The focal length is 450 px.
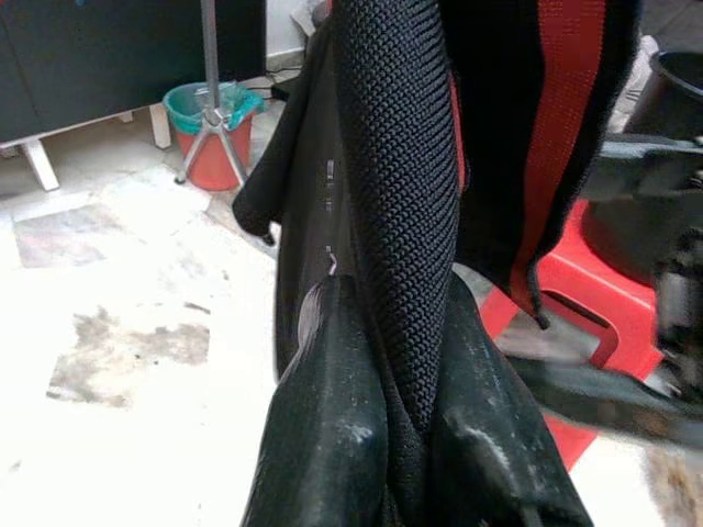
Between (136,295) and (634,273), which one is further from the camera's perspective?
(136,295)

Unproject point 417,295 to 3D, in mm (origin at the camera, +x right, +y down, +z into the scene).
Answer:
(9, 4, 61)

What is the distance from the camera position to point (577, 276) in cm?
73.7

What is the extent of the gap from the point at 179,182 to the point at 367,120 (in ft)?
4.76

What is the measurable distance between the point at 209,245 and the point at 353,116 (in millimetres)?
1207

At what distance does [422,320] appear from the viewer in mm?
61

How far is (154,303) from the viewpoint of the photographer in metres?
1.04

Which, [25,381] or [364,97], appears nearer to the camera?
[364,97]

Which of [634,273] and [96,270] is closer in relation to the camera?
[634,273]

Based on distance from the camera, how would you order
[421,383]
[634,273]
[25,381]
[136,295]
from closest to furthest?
[421,383] → [634,273] → [25,381] → [136,295]

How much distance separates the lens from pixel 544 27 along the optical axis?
0.08m

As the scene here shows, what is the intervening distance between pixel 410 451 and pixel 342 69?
5.4cm

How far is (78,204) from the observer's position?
125.5 cm

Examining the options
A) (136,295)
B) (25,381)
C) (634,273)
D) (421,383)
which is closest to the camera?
(421,383)

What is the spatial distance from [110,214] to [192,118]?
14.31 inches

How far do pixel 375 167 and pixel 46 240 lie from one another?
1.34 meters

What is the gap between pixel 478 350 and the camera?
6.4cm

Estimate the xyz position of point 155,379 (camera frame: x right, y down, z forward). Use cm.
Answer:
(-40.6, 23.6, 90.8)

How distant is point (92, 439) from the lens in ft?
2.67

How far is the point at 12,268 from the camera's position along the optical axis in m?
1.07

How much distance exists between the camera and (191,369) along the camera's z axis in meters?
0.93

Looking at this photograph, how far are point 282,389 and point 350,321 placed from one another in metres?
0.01

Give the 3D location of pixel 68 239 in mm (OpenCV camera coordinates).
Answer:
(-742, -62, 1153)
